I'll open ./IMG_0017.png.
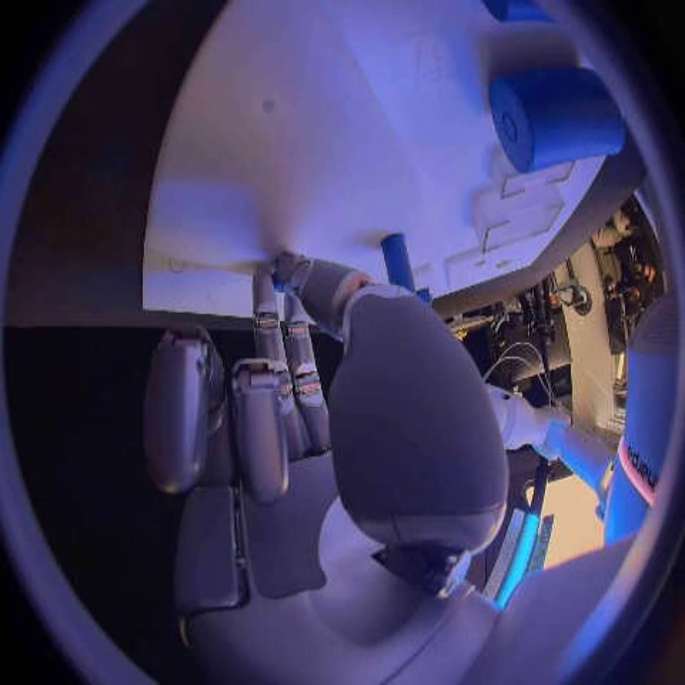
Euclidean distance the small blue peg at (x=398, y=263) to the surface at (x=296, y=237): 0.07m
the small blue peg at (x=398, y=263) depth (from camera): 0.11m
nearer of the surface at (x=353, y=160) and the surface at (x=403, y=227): the surface at (x=353, y=160)
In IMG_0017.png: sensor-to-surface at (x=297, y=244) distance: 0.12m
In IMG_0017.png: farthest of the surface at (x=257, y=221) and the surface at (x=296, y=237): the surface at (x=296, y=237)
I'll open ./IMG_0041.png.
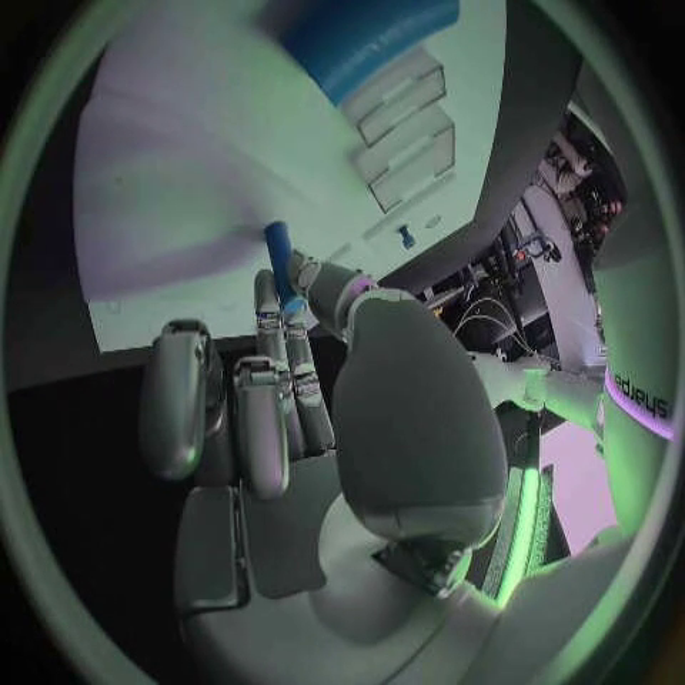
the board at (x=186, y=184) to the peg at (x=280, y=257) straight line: 0.07m
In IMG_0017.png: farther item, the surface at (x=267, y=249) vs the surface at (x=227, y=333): the surface at (x=227, y=333)
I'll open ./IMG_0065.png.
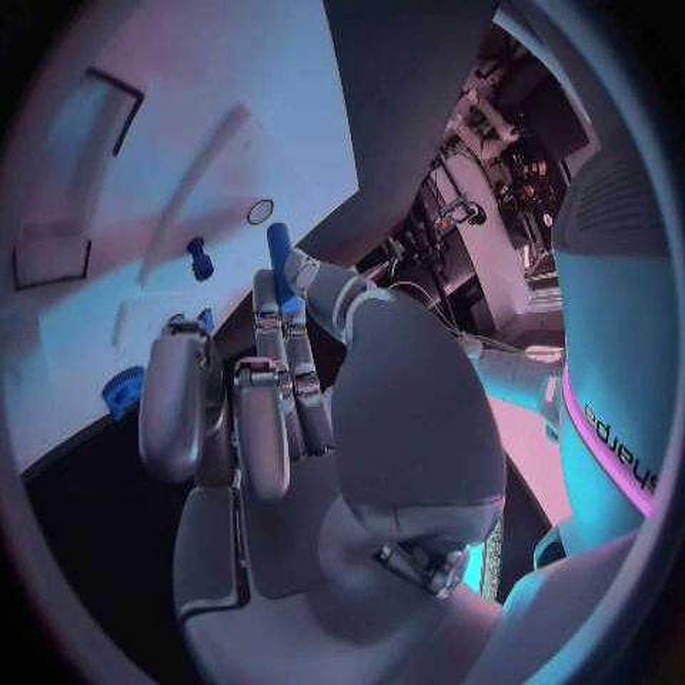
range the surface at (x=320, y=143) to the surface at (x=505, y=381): 0.48m
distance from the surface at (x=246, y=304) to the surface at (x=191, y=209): 0.21m
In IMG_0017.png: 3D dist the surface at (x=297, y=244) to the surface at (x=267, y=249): 0.02m
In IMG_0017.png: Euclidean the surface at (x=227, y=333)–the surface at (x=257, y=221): 0.24m
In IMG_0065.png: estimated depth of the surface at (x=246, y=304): 0.28m
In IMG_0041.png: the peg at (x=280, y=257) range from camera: 0.11m
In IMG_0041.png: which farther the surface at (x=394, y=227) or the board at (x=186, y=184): the surface at (x=394, y=227)
